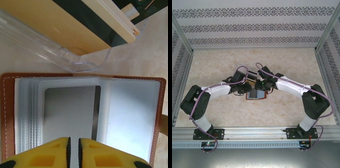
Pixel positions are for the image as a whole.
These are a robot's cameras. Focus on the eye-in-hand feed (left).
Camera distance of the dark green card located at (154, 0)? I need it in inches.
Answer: 3.5
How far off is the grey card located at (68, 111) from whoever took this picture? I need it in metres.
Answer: 0.123
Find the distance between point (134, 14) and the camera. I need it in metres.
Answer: 0.096
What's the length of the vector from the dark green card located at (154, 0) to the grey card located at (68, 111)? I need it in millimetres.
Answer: 91
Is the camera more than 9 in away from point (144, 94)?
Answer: No.
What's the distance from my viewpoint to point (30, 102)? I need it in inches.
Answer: 4.2
